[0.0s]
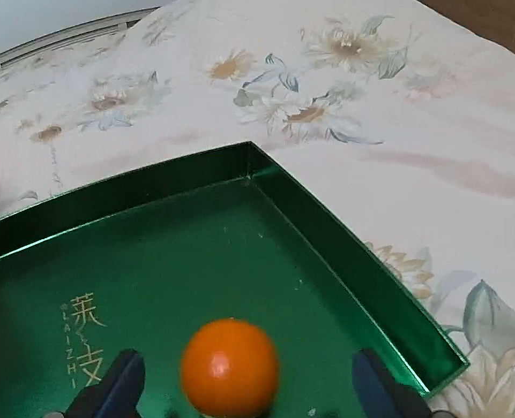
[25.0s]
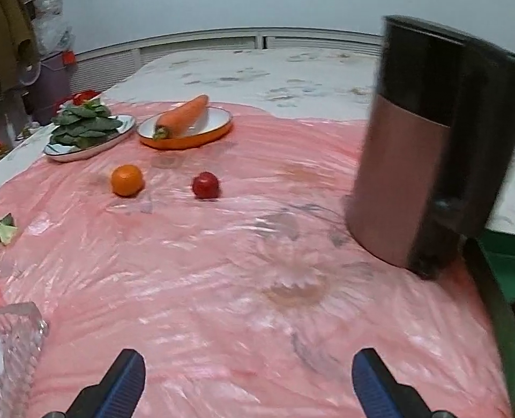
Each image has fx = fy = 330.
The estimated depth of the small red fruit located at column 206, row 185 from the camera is 38.4 cm.
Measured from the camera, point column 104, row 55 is 192.1 cm away.
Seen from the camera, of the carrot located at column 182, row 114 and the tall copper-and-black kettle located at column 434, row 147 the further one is the carrot.
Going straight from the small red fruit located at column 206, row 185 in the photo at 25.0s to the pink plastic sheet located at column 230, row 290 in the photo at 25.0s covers 15.7 cm.
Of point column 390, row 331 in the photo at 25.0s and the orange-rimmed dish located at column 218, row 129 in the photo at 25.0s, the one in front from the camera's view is point column 390, row 331 in the photo at 25.0s.
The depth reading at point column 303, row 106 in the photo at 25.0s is 67.7 cm.
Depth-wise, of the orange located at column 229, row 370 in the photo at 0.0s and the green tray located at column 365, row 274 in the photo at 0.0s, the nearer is the orange.
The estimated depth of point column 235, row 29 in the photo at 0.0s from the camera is 55.1 cm.
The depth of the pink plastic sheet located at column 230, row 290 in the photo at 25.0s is 26.6 cm.
